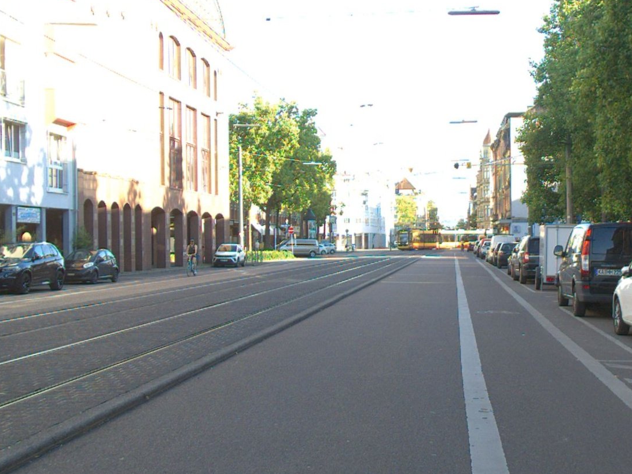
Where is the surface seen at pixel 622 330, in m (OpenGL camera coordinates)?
(5.03, -1.47, -15.01)

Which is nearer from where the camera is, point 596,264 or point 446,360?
point 446,360

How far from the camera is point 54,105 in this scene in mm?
41793

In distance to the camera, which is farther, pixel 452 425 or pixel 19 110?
pixel 19 110

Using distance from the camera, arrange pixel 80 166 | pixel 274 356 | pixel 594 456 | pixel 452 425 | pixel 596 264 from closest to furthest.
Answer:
pixel 594 456 → pixel 452 425 → pixel 274 356 → pixel 596 264 → pixel 80 166

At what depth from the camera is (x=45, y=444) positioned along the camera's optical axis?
6856 mm

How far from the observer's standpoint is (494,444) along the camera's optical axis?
6.97 metres

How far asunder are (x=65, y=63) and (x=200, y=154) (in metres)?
23.4

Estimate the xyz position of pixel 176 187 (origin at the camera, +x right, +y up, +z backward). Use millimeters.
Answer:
(-8883, 3002, -60872)

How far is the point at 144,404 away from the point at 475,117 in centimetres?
4819

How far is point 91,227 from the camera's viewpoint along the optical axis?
155 ft

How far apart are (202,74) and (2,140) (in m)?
31.9

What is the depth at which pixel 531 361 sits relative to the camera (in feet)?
38.0

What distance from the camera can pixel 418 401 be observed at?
8867 mm

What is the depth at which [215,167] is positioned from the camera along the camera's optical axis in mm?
71322

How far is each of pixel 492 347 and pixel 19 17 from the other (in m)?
32.2

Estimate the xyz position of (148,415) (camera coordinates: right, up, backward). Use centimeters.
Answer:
(-144, -147, -822)

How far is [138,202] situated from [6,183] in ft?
50.7

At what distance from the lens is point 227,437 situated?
287 inches

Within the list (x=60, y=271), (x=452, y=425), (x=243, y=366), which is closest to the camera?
(x=452, y=425)

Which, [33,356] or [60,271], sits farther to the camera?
[60,271]

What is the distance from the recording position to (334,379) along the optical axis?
10.1 metres

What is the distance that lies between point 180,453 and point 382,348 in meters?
6.58
